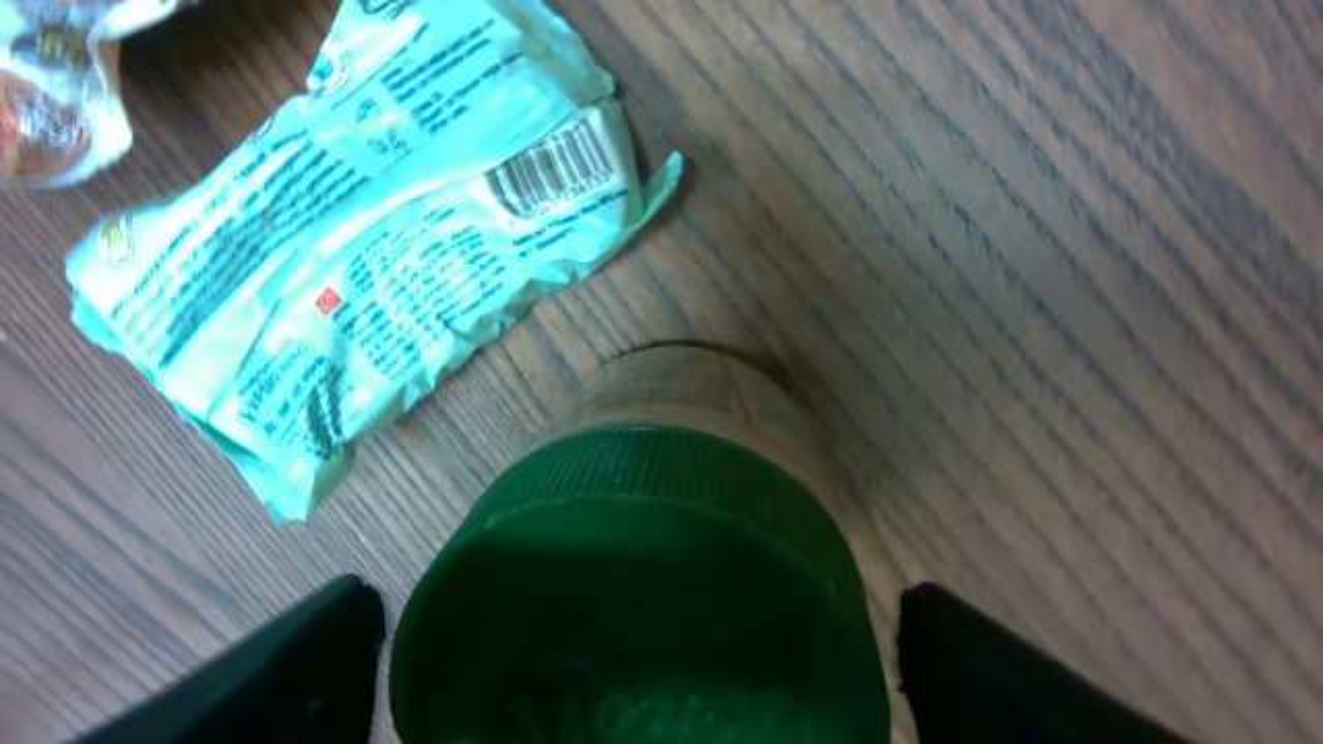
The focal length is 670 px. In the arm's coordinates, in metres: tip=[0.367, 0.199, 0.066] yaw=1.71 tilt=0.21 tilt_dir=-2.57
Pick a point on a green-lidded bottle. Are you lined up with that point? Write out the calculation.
Green-lidded bottle: pixel (635, 610)
Going straight down, the gripper lands at: (654, 615)
Error right in the picture: about -0.001 m
Error up in the picture: about 0.009 m
Picture right, in the arm's axes = (cos(yaw), sin(yaw)) = (cos(1.71), sin(1.71)) = (-0.139, 0.990)
Picture up, in the arm's axes = (-sin(yaw), cos(yaw)) = (-0.990, -0.139)
Move = error right * picture right + error up * picture up = -0.001 * (-0.139, 0.990) + 0.009 * (-0.990, -0.139) = (-0.009, -0.002) m
New position = tip + move = (0.367, 0.199) + (-0.009, -0.002) = (0.358, 0.197) m
Distance to move = sqrt((-0.009)^2 + (-0.002)^2) = 0.009 m
Lined up (within 0.02 m)? 0.009 < 0.02, so yes
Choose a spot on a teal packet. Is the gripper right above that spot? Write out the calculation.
Teal packet: pixel (428, 195)
Going straight down, the gripper lands at: (654, 615)
Error right in the picture: about -0.050 m
Error up in the picture: about 0.057 m
Picture right, in the arm's axes = (cos(yaw), sin(yaw)) = (cos(1.71), sin(1.71)) = (-0.139, 0.990)
Picture up, in the arm's axes = (-sin(yaw), cos(yaw)) = (-0.990, -0.139)
Move = error right * picture right + error up * picture up = -0.050 * (-0.139, 0.990) + 0.057 * (-0.990, -0.139) = (-0.049, -0.057) m
New position = tip + move = (0.367, 0.199) + (-0.049, -0.057) = (0.318, 0.142) m
Distance to move = sqrt((-0.049)^2 + (-0.057)^2) = 0.075 m
Lined up (within 0.02 m)? 0.075 >= 0.02, so no
